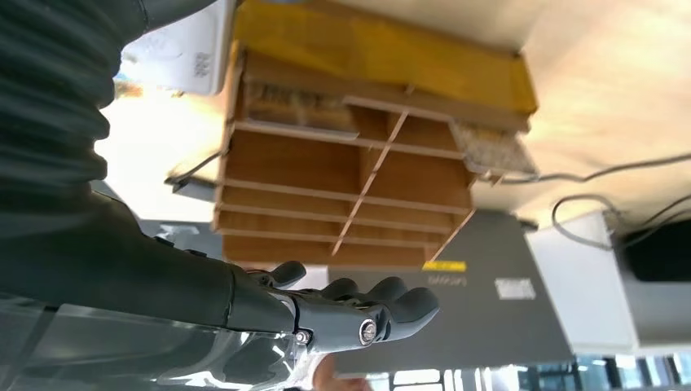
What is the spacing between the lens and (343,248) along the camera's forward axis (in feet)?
1.002

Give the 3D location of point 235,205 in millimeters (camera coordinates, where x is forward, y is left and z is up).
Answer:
(245, 76, -4)

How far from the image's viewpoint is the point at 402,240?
0.999ft

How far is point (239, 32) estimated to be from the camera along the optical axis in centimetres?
18.3

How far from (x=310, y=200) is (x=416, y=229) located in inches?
3.70

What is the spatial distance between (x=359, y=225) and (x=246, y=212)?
0.313 ft

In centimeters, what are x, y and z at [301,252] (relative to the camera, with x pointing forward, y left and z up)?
(29.7, 3.6, -4.5)

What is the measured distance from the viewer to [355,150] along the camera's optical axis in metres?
0.272

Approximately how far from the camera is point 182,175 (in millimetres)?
433

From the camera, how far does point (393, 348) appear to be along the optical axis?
0.412 m

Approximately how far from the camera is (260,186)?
0.237 metres

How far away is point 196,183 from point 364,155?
275mm

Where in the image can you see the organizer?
(350, 163)

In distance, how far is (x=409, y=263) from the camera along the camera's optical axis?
1.077 ft
